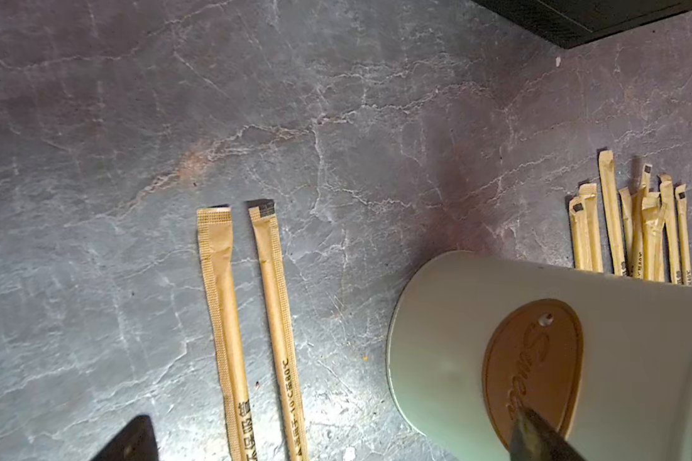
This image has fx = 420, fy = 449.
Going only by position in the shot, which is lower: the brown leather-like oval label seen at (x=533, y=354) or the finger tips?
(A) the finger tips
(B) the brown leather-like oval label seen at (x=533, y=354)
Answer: A
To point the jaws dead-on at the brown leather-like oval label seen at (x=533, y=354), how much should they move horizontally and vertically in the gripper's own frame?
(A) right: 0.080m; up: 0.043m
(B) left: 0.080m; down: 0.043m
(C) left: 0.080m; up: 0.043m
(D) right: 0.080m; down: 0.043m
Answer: D
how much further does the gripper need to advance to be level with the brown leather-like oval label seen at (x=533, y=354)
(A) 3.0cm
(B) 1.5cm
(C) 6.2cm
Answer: C
